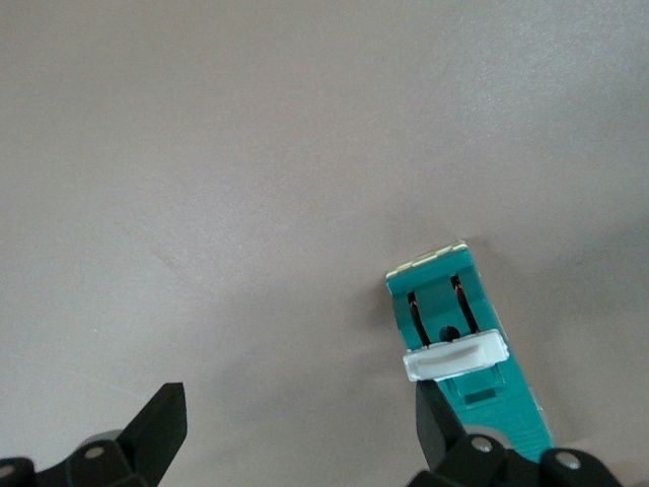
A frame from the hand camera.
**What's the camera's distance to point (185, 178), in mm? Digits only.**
246

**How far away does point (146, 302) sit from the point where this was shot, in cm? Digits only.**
26.8

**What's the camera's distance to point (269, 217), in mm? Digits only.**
235

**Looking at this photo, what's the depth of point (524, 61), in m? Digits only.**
0.189

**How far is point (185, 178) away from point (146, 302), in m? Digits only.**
0.092

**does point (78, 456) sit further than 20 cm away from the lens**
no

